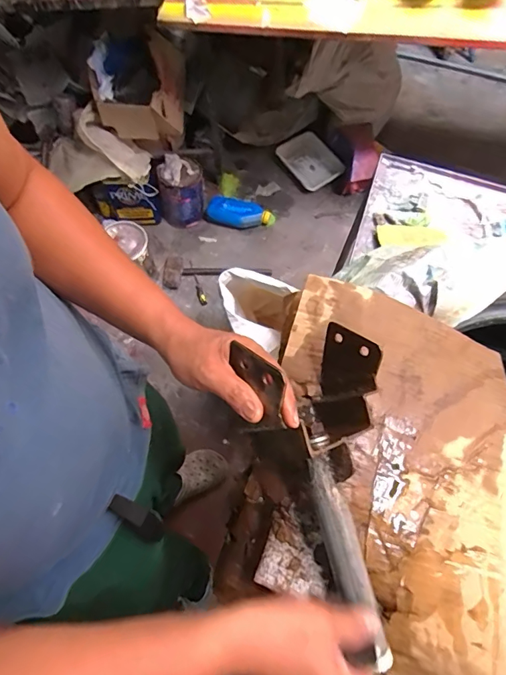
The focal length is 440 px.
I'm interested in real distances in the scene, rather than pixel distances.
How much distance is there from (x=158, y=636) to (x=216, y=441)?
3.521 ft

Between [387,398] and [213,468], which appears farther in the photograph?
[213,468]

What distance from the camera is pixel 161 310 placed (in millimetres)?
423

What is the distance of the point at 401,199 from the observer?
89.8cm

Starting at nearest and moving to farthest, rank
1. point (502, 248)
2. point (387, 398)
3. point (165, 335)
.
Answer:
1. point (165, 335)
2. point (387, 398)
3. point (502, 248)

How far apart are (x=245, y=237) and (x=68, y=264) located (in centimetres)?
137.4

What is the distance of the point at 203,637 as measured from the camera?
0.33 meters

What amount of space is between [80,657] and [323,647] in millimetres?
184

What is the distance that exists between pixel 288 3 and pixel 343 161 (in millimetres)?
878

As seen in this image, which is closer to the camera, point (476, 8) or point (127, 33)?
point (476, 8)

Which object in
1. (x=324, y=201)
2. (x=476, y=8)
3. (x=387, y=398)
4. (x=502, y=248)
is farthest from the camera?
(x=324, y=201)

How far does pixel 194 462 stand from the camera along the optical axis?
134.5 centimetres

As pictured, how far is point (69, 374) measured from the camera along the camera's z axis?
1.215 feet

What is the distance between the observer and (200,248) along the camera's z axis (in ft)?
5.63

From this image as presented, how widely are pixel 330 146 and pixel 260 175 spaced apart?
321 millimetres

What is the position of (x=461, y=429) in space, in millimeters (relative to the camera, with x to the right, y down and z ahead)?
(236, 104, 494)

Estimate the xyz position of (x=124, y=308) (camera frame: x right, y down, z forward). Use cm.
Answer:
(-12.5, -2.8, 42.5)

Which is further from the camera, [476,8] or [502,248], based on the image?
[476,8]

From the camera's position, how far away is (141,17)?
1320 millimetres

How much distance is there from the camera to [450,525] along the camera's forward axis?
1.458 ft

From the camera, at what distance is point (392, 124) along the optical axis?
6.573 feet

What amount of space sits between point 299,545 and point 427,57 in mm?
2403

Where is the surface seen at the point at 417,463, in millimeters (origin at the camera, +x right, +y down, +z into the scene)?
(180, 138, 476)
